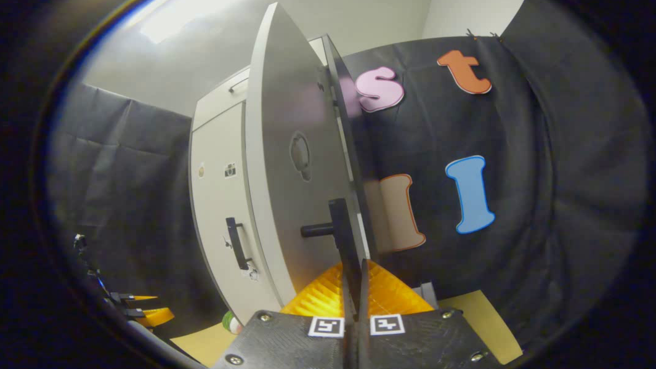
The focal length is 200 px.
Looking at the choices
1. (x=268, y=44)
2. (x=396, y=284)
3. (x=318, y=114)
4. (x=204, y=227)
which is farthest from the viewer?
(x=204, y=227)

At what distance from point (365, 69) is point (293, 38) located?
0.634 meters

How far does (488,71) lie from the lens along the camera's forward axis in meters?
0.462

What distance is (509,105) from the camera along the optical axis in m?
0.442

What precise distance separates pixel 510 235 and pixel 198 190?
42.33 inches

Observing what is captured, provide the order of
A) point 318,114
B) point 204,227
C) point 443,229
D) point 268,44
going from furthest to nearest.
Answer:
point 443,229 > point 204,227 > point 318,114 > point 268,44

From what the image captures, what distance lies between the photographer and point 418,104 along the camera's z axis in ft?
2.030

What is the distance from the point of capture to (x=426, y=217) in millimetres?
634

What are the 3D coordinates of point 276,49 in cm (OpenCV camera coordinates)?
(-6.4, -16.7, 16.5)

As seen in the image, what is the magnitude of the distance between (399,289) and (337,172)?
21.9 centimetres

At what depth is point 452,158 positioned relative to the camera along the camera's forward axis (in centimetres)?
57.5

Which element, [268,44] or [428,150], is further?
[428,150]

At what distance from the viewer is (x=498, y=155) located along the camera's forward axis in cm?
49.5

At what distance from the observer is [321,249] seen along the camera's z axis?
0.169 m

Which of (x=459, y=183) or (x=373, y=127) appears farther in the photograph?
(x=373, y=127)

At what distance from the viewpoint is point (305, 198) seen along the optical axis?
17.0cm

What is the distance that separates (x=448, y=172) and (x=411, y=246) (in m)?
0.336

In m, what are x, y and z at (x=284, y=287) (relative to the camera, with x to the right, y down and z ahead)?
(-0.032, 0.079, 0.116)

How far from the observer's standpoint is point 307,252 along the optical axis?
5.74 inches

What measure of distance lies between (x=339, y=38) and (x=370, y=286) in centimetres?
227.3

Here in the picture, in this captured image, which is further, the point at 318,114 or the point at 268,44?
the point at 318,114

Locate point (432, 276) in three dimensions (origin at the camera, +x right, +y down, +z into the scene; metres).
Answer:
(0.415, 0.437, 0.648)

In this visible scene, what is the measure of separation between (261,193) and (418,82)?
2.541 ft
